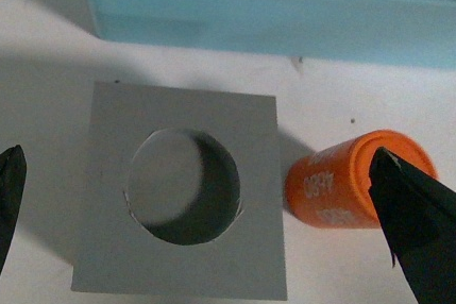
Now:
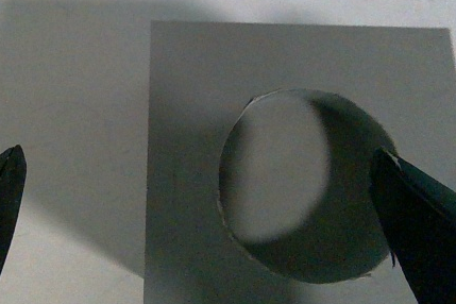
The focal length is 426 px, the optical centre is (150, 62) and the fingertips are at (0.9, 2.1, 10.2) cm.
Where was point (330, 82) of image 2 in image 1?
[202, 125]
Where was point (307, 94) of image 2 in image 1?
[188, 131]
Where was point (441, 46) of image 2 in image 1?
[269, 107]
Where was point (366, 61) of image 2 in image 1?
[224, 113]
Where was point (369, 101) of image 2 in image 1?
[224, 138]
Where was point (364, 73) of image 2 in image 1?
[222, 121]
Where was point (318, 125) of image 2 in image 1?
[195, 152]
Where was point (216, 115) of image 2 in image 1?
[129, 141]
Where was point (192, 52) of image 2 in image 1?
[117, 102]
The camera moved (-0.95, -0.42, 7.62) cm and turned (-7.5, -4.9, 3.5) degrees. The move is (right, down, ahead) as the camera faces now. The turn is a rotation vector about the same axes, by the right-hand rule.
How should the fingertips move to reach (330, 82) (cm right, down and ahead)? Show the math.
Match in image 1: (202, 125)
Lens distortion: small
Without the rotation = (202, 125) rotated by (7.5, 4.9, -3.5) degrees = (241, 65)
Parallax in x = 241 − 330 = -89 px
Pixels from centre = 241 − 150 = 91 px
Depth = (focal length × move right − pixels from centre × move ahead) ÷ parallax = (426 × (-0.95) − 91 × 7.62) ÷ (-89) = (-404.7 − 693.42) ÷ (-89) = -1098.12 ÷ (-89) = 12.3 cm
Right of the camera = (x − centre x) × depth ÷ focal length = (330 − 150) × 12.3 ÷ 426 = 5.2 cm
Down from the camera = (y − centre y) × depth ÷ focal length = (82 − 62) × 12.3 ÷ 426 = 0.6 cm
From the fingertips = (right, down, depth) − fingertips = (5.2, 0.6, 12.3) − (0.9, 2.1, 10.2) = (4.3, -1.5, 2.1) cm
Between the fingers? no
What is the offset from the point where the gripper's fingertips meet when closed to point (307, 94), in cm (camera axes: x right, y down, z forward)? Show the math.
Match in image 1: (188, 131)
Lens distortion: small
Without the rotation = (188, 131) rotated by (7.5, 4.9, -3.5) degrees = (227, 72)
Parallax in x = 227 − 307 = -80 px
Pixels from centre = 227 − 150 = 77 px
Depth = (focal length × move right − pixels from centre × move ahead) ÷ parallax = (426 × (-0.95) − 77 × 7.62) ÷ (-80) = (-404.7 − 586.74) ÷ (-80) = -991.44 ÷ (-80) = 12.4 cm
Right of the camera = (x − centre x) × depth ÷ focal length = (307 − 150) × 12.4 ÷ 426 = 4.6 cm
Down from the camera = (y − centre y) × depth ÷ focal length = (94 − 62) × 12.4 ÷ 426 = 0.9 cm
From the fingertips = (right, down, depth) − fingertips = (4.6, 0.9, 12.4) − (0.9, 2.1, 10.2) = (3.7, -1.2, 2.2) cm
Between the fingers? no
